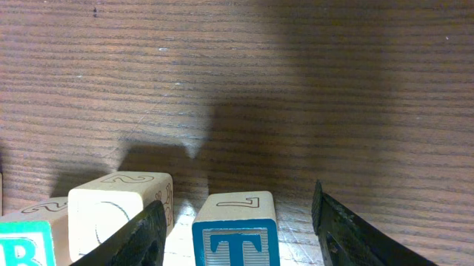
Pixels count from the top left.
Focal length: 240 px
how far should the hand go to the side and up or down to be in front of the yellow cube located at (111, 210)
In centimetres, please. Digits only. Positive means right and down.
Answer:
(-4.5, -0.8)
